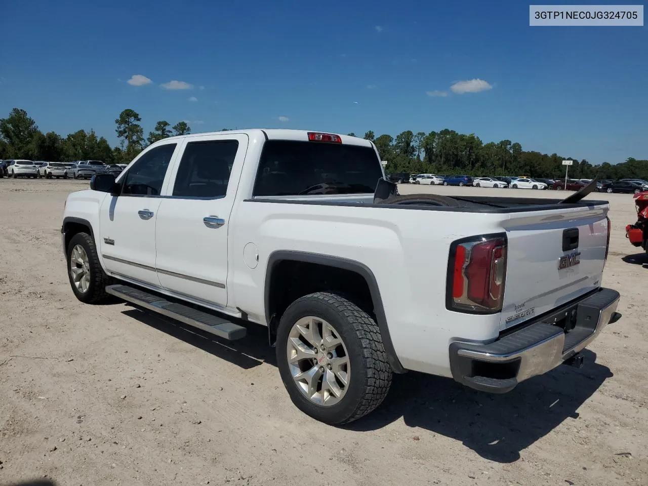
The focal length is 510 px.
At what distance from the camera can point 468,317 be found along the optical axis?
2.67m

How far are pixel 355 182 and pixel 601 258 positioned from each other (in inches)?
87.3

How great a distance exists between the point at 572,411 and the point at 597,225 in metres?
1.35

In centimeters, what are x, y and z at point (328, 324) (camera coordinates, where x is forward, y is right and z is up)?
(325, 3, -53)

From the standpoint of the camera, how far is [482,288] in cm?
263

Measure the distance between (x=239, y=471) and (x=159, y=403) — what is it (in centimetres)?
108

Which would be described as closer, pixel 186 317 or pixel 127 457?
pixel 127 457

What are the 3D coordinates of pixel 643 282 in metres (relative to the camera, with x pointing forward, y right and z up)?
(7.47, 4.71, -0.58)

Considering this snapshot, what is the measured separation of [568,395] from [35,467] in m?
3.67

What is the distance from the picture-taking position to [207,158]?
449 cm

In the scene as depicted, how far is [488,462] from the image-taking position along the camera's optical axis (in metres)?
3.01

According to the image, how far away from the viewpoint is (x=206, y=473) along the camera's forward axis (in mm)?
2855

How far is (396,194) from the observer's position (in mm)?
4848

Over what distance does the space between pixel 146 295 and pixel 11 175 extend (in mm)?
49961

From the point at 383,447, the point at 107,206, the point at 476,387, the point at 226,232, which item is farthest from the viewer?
the point at 107,206

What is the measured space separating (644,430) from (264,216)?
9.72 ft

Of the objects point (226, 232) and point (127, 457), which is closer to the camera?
point (127, 457)

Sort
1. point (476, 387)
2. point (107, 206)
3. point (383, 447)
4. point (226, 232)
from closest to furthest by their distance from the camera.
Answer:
1. point (476, 387)
2. point (383, 447)
3. point (226, 232)
4. point (107, 206)

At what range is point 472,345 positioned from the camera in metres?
2.64

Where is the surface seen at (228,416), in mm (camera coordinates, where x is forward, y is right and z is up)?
(3498, -660, -1200)

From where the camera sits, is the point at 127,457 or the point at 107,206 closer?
the point at 127,457

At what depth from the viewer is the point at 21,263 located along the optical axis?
8430mm

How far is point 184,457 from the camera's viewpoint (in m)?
3.01
